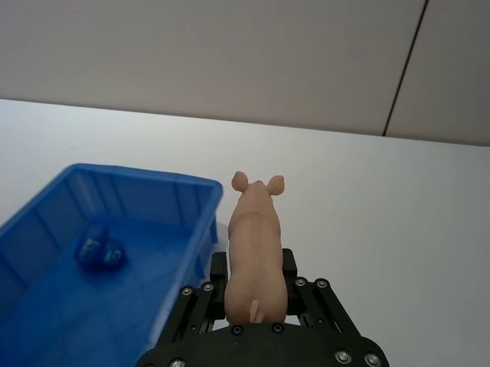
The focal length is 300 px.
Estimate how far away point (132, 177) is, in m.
0.321
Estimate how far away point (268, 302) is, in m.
0.131
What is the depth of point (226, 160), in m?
0.463
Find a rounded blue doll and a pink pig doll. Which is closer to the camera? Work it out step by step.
Rounded blue doll: pixel (98, 248), depth ≈ 28.8 cm
Pink pig doll: pixel (254, 229), depth ≈ 15.6 cm
Comparison: 15.6 < 28.8
Closer to the camera: pink pig doll
